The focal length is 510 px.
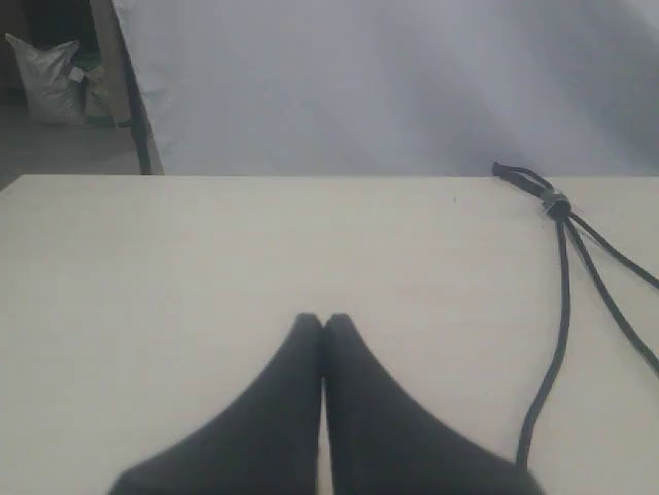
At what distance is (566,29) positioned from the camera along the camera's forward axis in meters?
0.815

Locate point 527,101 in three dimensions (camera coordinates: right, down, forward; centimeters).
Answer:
(34.0, -20.9, 86.6)

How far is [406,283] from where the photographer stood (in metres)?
0.475

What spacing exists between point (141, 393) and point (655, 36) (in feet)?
2.966

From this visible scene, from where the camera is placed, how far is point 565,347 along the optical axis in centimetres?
40.0

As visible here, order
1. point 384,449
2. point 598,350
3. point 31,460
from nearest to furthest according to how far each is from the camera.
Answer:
point 384,449 < point 31,460 < point 598,350

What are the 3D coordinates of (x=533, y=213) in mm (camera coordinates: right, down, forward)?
(247, -13, 610)

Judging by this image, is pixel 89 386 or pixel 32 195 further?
pixel 32 195

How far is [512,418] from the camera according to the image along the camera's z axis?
34.0 centimetres

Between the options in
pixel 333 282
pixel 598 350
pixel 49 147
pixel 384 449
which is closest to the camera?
pixel 384 449

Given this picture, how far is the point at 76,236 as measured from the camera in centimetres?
53.5

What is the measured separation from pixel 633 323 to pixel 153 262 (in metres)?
0.431

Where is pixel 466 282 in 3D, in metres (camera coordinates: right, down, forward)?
(0.132, 0.054, 0.479)

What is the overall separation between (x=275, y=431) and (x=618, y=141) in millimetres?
998

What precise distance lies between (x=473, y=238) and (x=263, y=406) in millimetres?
506

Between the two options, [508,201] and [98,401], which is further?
[508,201]

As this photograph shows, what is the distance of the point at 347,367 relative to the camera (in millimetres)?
89

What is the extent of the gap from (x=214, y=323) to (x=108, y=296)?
10.5cm

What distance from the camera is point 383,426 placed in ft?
0.228

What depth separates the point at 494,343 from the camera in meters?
0.404

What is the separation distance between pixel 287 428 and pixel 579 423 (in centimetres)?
33.5

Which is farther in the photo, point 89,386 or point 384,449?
point 89,386

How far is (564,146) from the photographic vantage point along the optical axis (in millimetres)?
908
